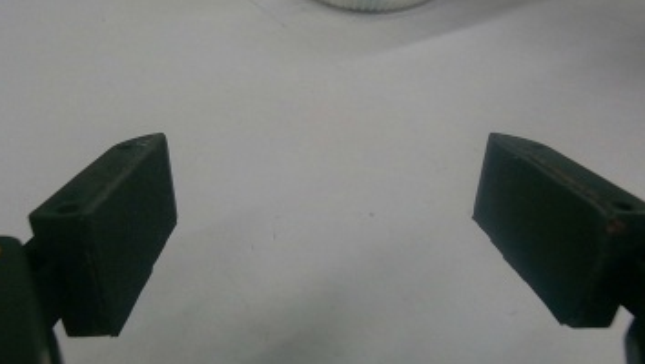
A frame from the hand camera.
Q1. Camera-to-surface at 208,90 range? Measure in millimeters.
A1. Measured from the camera, the surface at 208,90 is 225 millimeters away.

Q2. Please tell me the depth of the surface at 358,173 as seen from the camera. Measure in millimeters.
A2. Along the camera's viewing axis, the surface at 358,173 is 187 millimeters out.

Q3. Note to self: check how much farther the surface at 410,208 is from the camera than the surface at 385,352. Measure in millimeters.
A3. From the viewpoint, the surface at 410,208 is farther than the surface at 385,352 by approximately 45 millimeters.

Q4. Estimate depth: the surface at 299,313. Measure in millimeters.
A4. The surface at 299,313 lies at roughly 136 millimeters from the camera.

Q5. Looking at this photo, what's the depth of the surface at 359,357? Measure in millimeters.
A5. The range from the camera to the surface at 359,357 is 128 millimeters.

Q6. Tell me how far it is between the surface at 208,90 and the surface at 70,275. Measure in millimeters.
A6. The segment joining the surface at 208,90 and the surface at 70,275 has a length of 175 millimeters.

Q7. Tell me the distance from the viewpoint to the surface at 70,275. Measure in millimeters.
A7. The estimated depth of the surface at 70,275 from the camera is 66 millimeters.

